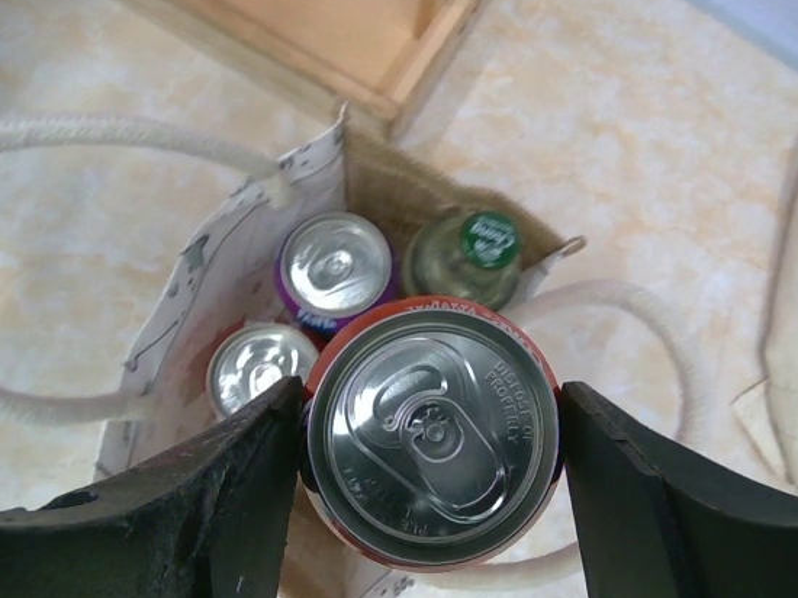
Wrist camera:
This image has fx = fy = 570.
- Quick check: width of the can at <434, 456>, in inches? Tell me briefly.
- For the can at <434, 456>, the width is 2.2 in.
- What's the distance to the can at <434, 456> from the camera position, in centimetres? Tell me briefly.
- The can at <434, 456> sits 12.5 cm from the camera.
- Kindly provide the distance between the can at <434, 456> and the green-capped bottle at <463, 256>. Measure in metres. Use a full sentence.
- The vector from the can at <434, 456> to the green-capped bottle at <463, 256> has a length of 0.139 m.
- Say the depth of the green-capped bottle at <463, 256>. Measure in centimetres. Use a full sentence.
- The green-capped bottle at <463, 256> appears at a camera distance of 25.2 cm.
